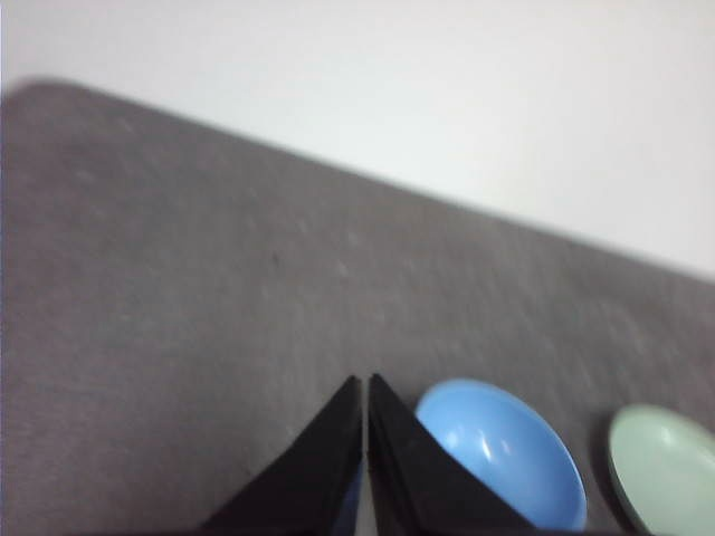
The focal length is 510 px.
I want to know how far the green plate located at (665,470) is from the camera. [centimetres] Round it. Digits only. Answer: 50
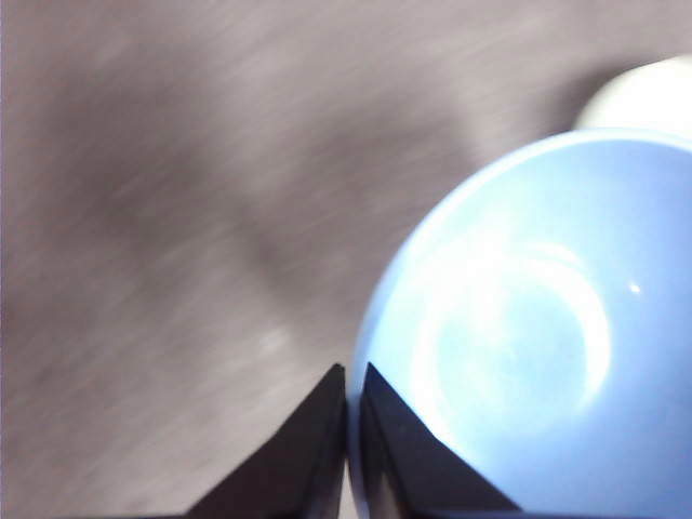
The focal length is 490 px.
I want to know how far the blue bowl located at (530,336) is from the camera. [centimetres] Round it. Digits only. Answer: 17
